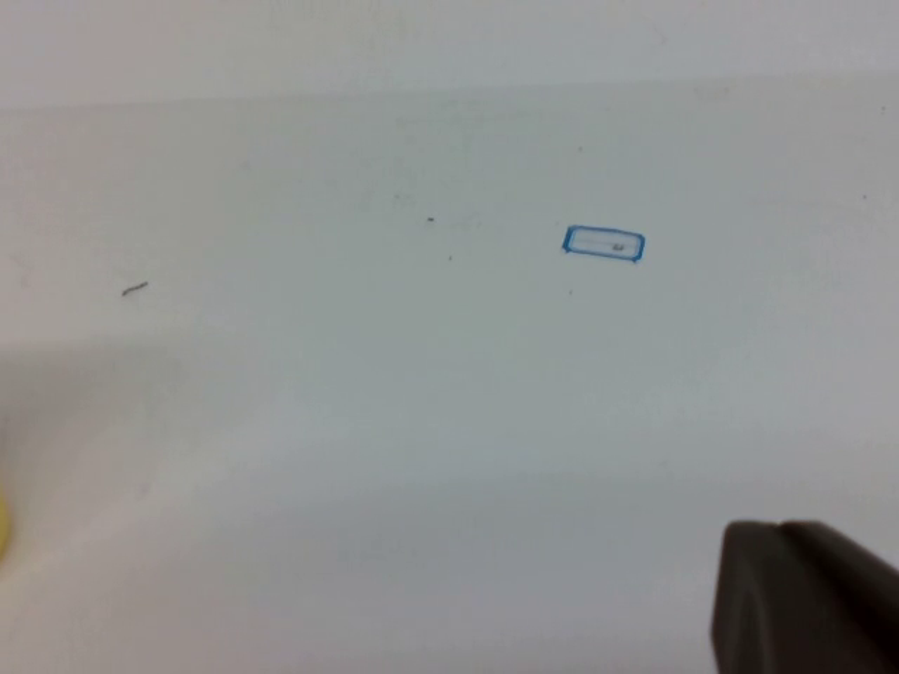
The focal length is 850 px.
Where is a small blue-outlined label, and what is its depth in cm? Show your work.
Pixel: (620, 245)
Edges: (565, 236), (644, 248)
Size in pixels = √((644 − 565)² + (248 − 236)²) = 80 px
Real size ≈ 4.0 cm
Depth = focal length × real size / size in pixels = 850 × 4.0 / 80 = 42.5 cm
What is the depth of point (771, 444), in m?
0.34
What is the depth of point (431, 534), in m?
0.30
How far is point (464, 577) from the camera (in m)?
0.29
